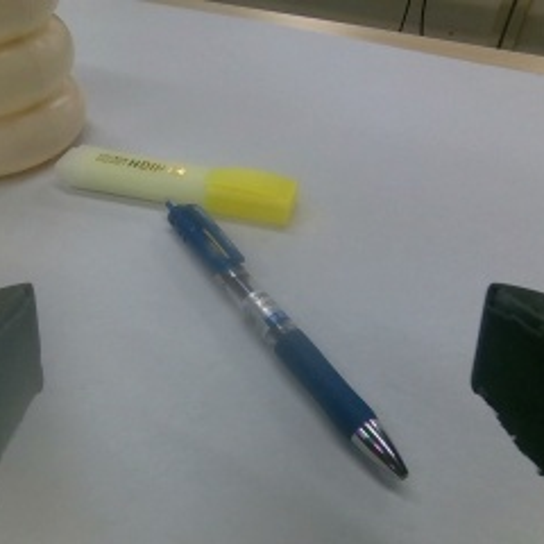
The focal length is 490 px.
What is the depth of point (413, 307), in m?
0.185
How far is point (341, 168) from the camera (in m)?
0.257
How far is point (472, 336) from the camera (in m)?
0.174
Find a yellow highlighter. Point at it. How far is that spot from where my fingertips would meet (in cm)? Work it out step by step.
Where the fingertips would meet: at (251, 300), depth: about 11.2 cm
Yellow highlighter: at (243, 193), depth: about 22.1 cm
Ahead = object depth - fingertip depth = 22.1 - 11.2 = 10.9 cm
Right of the fingertips: about 0.5 cm
Down from the fingertips: about -4.1 cm
Distance = sqrt(ahead^2 + right^2 + down^2) = sqrt(10.9^2 + 0.5^2 + (-4.1)^2) = 11.7 cm
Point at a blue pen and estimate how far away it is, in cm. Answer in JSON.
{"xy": [341, 402], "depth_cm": 14.6}
